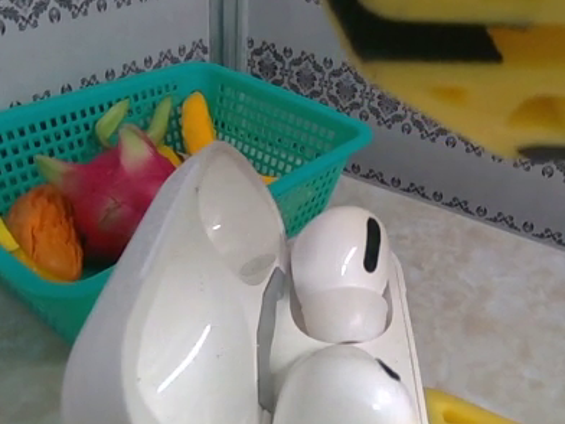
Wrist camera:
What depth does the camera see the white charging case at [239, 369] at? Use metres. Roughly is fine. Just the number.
0.07
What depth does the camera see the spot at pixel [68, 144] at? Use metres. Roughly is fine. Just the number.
0.58
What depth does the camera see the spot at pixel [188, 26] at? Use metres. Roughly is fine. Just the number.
0.73
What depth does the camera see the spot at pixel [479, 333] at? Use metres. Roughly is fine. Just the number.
0.47
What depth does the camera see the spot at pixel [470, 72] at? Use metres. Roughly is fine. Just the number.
0.06
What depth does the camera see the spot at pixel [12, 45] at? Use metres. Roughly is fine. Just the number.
0.54
